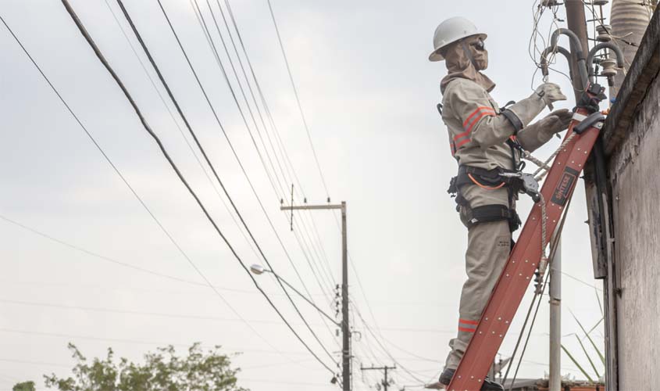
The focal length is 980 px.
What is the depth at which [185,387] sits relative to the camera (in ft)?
122

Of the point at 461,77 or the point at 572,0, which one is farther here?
the point at 572,0

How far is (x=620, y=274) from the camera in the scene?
549 cm

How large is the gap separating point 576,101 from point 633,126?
245cm

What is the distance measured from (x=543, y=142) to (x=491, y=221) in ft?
2.56

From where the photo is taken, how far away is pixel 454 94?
6469 mm

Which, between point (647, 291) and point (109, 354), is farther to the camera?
point (109, 354)

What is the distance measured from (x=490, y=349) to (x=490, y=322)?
0.55ft

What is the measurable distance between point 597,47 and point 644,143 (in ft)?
6.77

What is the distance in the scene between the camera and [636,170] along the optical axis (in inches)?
195

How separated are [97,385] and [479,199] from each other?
31.9 meters

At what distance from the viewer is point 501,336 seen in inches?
238

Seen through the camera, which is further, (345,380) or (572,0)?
(345,380)

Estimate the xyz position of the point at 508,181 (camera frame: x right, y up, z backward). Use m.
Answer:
(1.14, 0.09, -6.30)

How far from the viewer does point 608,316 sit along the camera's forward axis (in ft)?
18.9

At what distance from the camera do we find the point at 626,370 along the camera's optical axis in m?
5.31

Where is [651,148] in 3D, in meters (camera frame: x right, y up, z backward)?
(1.48, 0.21, -4.53)

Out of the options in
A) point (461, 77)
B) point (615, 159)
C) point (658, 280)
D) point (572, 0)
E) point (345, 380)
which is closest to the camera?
point (658, 280)

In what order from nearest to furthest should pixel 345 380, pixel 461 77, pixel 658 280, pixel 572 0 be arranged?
pixel 658 280 < pixel 461 77 < pixel 572 0 < pixel 345 380

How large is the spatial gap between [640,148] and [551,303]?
302 centimetres

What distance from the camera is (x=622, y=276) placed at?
17.8 feet

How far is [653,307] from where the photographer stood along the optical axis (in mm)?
4469

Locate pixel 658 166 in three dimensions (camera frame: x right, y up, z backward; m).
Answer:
(1.45, 0.13, -4.34)
